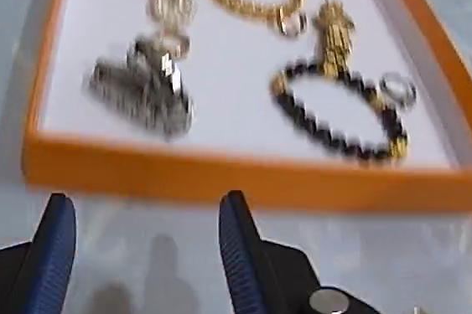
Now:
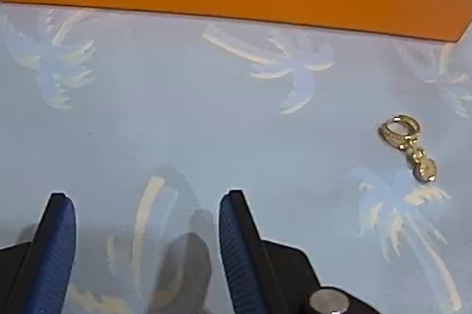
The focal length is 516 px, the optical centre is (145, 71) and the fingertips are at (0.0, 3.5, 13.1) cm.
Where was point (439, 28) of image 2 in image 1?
[464, 206]
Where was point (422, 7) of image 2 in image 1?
[451, 192]
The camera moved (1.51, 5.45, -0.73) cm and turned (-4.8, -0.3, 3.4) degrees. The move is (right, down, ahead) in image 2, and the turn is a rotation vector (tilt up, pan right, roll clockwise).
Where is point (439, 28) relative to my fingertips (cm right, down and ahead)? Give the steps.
Same point in image 1: (464, 206)
Lens distortion: too large to triangulate
Depth ≈ 20.5 cm
Right of the camera ≈ 13.3 cm
Down from the camera ≈ -1.9 cm
From the fingertips = (right, down, depth) - fingertips = (13.3, -1.9, 20.5) - (0.0, 3.5, 13.1) = (13.3, -5.4, 7.4) cm
Between the fingers? no
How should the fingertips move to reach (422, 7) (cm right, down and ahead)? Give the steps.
Same point in image 1: (451, 192)
Lens distortion: too large to triangulate
Depth ≈ 19.6 cm
Right of the camera ≈ 11.8 cm
Down from the camera ≈ -2.7 cm
From the fingertips = (right, down, depth) - fingertips = (11.8, -2.7, 19.6) - (0.0, 3.5, 13.1) = (11.8, -6.2, 6.5) cm
Between the fingers? no
